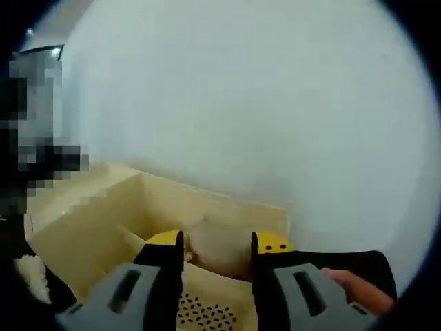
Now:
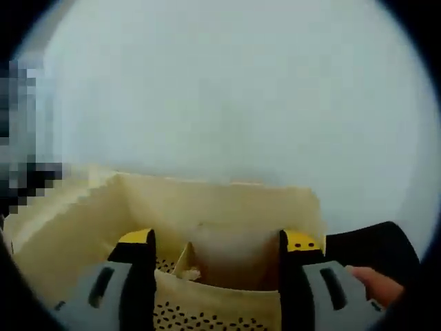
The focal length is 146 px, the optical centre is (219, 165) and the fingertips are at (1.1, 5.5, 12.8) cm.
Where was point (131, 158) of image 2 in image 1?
[145, 155]
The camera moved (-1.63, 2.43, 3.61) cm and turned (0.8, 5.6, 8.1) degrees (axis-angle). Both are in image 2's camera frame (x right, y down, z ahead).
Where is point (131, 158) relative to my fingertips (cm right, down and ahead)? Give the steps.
Match in image 1: (145, 155)
Lens distortion: too large to triangulate
Estimated depth ≈ 23.1 cm
Right of the camera ≈ -16.1 cm
Down from the camera ≈ -1.4 cm
Offset = (right, down, depth) - fingertips = (-16.1, -1.4, 23.1) - (1.1, 5.5, 12.8) = (-17.2, -6.9, 10.3) cm
Between the fingers? no
